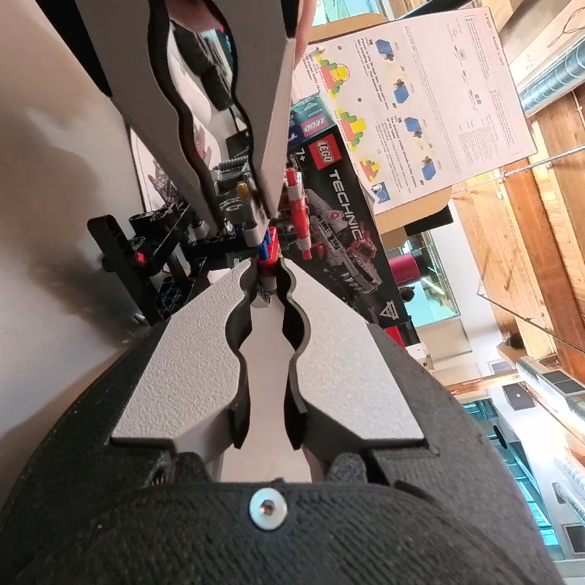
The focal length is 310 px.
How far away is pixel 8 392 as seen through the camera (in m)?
0.091

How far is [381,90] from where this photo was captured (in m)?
0.521

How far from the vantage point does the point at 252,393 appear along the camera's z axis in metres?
0.244

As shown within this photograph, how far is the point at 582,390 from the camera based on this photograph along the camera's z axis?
468.9 centimetres

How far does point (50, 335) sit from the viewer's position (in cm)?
11.0

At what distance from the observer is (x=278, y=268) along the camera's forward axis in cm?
12.6

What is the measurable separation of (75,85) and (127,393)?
7.77 inches

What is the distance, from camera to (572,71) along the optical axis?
2529 millimetres

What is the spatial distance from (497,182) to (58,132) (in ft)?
20.203

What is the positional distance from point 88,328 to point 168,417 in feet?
0.282

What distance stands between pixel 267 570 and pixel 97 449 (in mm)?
39

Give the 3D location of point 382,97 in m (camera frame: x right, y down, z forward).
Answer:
(0.142, -0.317, 0.521)

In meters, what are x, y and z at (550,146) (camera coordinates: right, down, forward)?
(2.919, -1.673, 3.858)

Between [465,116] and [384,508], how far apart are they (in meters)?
0.680

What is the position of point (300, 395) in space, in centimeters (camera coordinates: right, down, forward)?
(0.1, 2.4, 7.3)

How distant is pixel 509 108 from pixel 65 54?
71.7 centimetres

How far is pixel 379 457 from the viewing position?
6.3 cm

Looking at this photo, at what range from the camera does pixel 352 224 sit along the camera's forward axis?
1.286 feet
